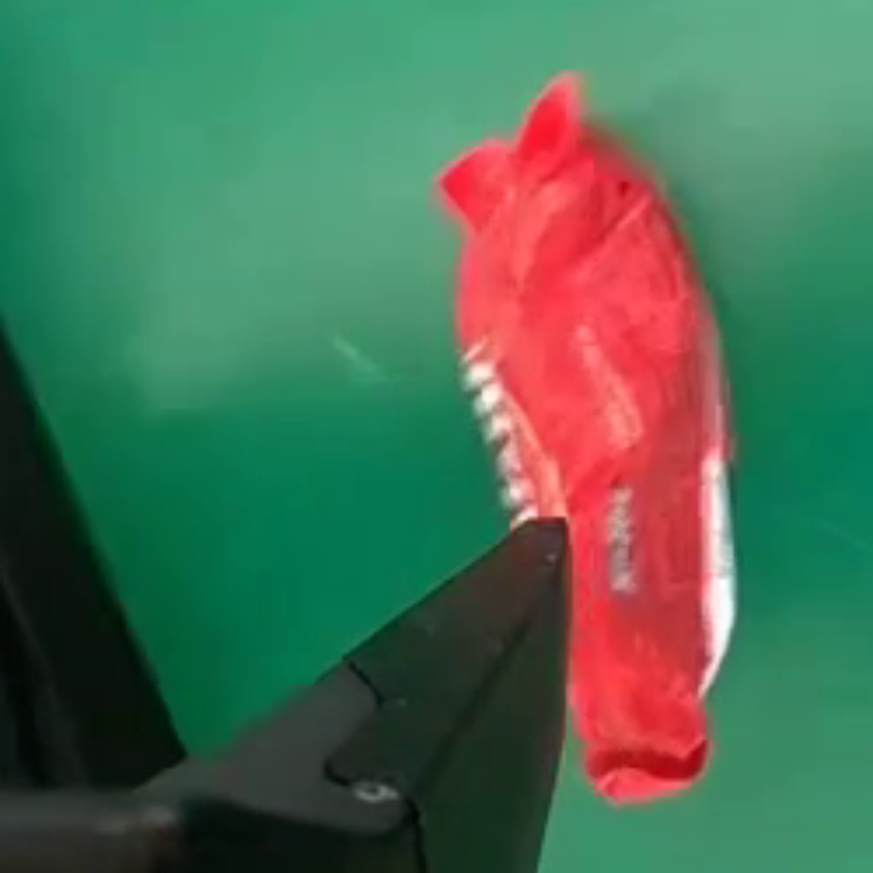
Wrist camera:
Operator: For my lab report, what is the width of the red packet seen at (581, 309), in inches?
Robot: Looks like 1.1 in.
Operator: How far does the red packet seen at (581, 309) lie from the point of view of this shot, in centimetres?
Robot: Roughly 12.8 cm.
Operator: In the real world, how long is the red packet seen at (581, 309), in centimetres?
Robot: It comes to about 7.3 cm.
